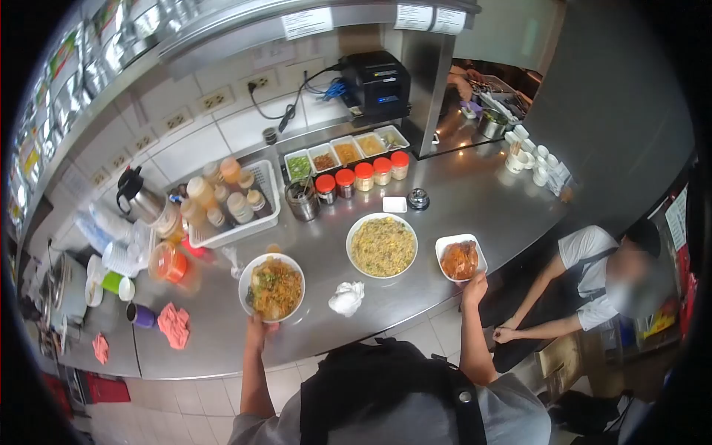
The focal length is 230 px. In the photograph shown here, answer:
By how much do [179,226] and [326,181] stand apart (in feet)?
1.994

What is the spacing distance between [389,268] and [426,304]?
165 millimetres

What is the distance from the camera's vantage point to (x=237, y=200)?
0.613 meters

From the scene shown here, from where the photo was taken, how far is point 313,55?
1.812 feet

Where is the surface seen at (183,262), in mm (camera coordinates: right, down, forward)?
(-672, 166, 688)

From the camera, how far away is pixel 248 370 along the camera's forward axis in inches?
15.33

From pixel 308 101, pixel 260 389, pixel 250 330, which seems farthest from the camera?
pixel 308 101

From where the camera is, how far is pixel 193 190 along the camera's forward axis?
0.569m

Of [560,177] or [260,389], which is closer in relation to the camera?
[260,389]

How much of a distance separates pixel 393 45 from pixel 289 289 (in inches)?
33.85

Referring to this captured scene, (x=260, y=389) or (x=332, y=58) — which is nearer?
(x=260, y=389)

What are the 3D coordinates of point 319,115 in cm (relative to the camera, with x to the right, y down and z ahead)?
(-13.7, -38.2, 77.5)

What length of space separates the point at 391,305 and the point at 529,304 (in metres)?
0.771

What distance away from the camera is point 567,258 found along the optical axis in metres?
0.645

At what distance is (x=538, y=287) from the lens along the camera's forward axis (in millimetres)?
774

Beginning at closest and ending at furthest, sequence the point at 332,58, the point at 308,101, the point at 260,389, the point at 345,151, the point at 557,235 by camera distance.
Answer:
the point at 260,389
the point at 332,58
the point at 308,101
the point at 345,151
the point at 557,235

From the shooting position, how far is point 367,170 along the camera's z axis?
76.1 centimetres

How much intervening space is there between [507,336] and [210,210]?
1.357 m

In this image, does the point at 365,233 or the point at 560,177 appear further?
the point at 560,177

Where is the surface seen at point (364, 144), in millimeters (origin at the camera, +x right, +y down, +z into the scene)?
(31, -289, 851)

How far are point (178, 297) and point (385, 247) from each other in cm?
81.6

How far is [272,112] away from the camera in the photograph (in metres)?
0.652

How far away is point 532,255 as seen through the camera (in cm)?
99.6
